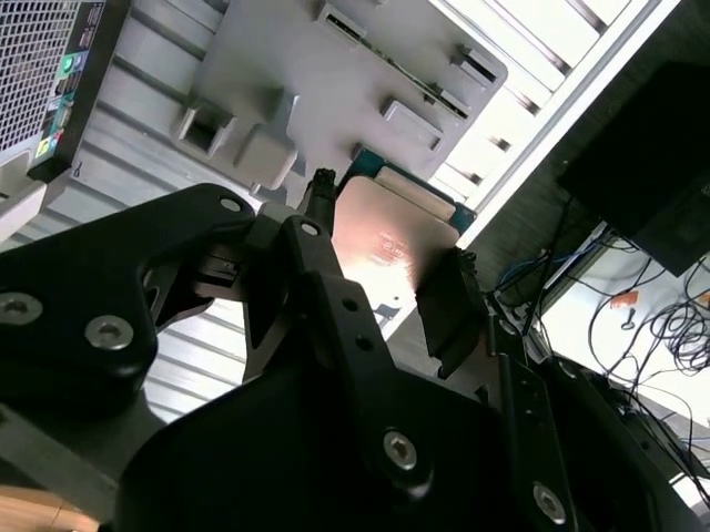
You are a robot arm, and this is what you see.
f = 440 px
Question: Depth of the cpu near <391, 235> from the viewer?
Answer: I'd say 14.5 cm.

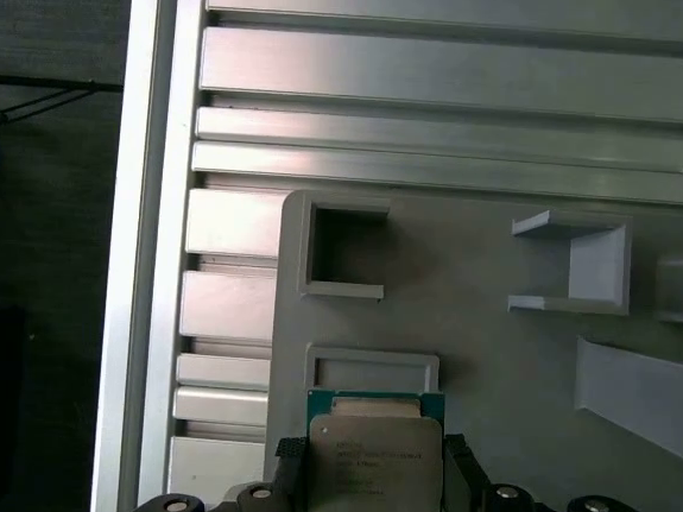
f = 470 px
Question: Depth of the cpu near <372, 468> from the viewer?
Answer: I'd say 14.6 cm.

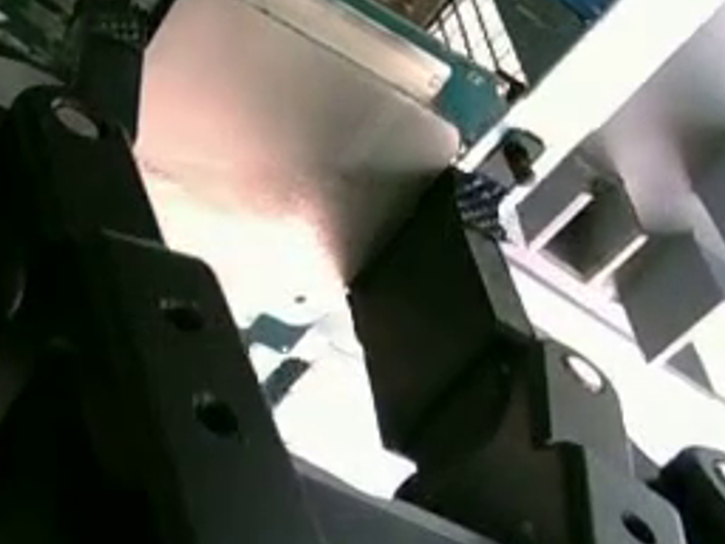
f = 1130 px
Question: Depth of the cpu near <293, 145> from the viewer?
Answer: I'd say 14.8 cm.

